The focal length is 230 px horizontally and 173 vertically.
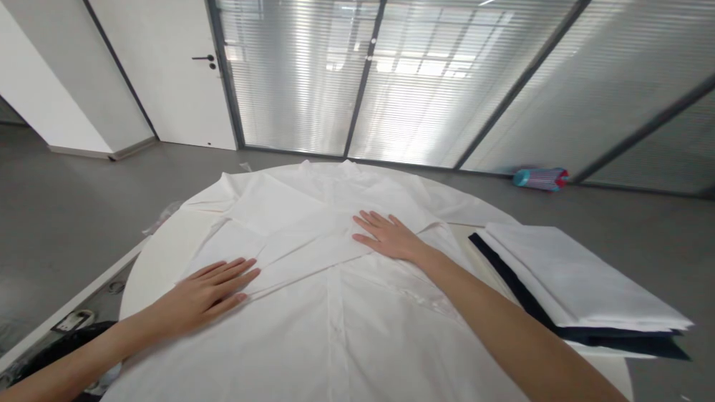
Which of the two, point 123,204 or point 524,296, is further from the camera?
point 123,204

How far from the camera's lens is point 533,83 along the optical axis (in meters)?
2.551

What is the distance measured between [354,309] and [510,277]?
255mm

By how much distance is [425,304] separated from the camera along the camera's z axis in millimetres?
374

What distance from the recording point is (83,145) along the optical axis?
5.130 feet

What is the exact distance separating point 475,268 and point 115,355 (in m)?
0.553

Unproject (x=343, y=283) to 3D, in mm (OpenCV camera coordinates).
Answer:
(-26, 178, 373)

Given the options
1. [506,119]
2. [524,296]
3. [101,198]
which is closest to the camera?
[524,296]

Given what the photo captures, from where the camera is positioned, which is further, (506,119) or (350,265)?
(506,119)

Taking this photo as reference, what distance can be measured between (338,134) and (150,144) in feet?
7.277

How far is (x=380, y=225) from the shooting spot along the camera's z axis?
507mm

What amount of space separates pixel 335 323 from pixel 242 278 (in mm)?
161

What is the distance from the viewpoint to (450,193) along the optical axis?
68.5 centimetres

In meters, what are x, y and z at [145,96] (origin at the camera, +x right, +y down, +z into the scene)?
(-1.901, -1.252, 1.685)

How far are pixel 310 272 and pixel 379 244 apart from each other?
148mm

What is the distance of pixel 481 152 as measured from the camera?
2.508 m

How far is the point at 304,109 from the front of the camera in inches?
147.75

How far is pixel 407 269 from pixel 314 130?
4995 millimetres

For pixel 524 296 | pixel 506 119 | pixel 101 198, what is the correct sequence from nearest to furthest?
1. pixel 524 296
2. pixel 101 198
3. pixel 506 119

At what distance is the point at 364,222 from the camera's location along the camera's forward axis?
1.674ft

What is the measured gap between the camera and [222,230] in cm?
41.5

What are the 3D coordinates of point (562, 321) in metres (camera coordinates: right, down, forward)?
(0.250, 0.200, 0.348)
